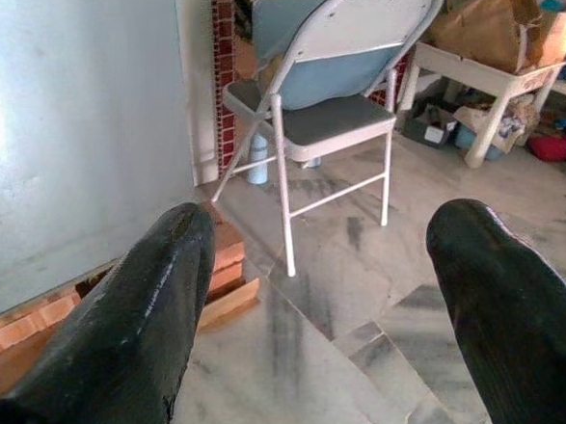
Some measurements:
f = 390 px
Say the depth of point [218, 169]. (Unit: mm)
Around 1424 mm

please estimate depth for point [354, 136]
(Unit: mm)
Around 1018 mm

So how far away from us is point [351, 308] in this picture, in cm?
Around 104.9 cm

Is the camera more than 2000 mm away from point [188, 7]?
No

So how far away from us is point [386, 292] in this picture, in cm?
Around 109.9 cm

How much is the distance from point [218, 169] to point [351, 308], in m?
Around 0.701 m

